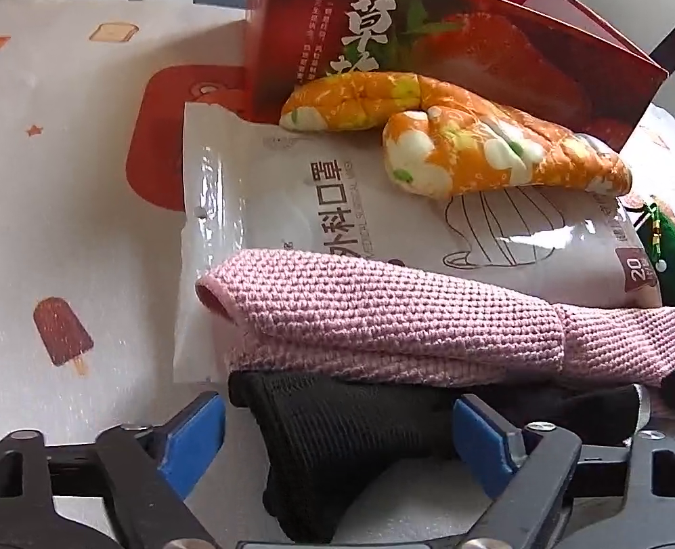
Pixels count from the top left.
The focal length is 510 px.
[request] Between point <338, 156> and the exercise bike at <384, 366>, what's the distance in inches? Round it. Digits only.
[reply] can't see any exercise bike
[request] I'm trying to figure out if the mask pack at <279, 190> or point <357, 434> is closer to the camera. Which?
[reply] point <357, 434>
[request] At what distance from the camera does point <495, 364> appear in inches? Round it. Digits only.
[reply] 8
